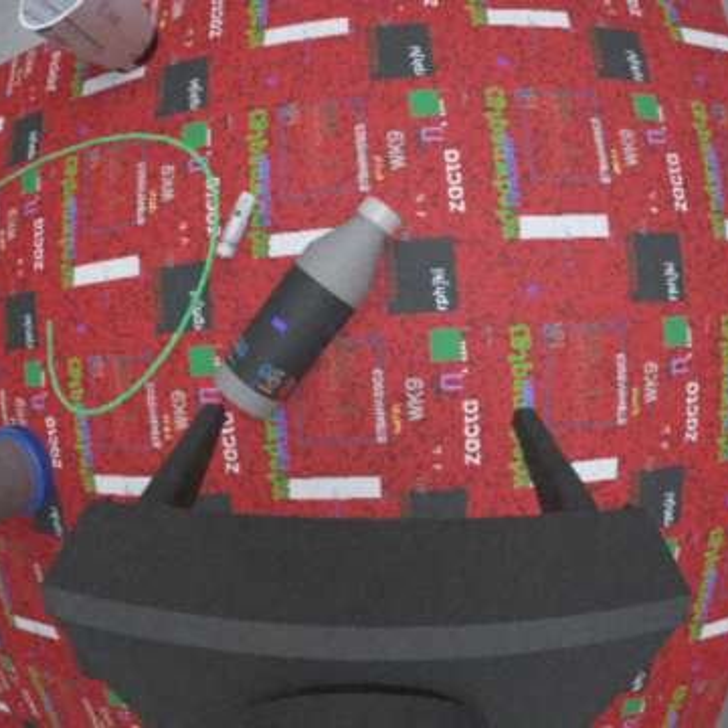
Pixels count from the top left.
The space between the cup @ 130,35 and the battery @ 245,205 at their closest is 173 mm.
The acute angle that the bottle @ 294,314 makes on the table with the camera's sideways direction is 52°.
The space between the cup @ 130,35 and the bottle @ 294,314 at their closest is 242 mm.
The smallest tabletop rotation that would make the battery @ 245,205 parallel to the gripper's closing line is 67°.
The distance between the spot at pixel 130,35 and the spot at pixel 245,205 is 187 mm.
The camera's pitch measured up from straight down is 7°.
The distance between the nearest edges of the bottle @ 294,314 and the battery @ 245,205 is 50 mm.
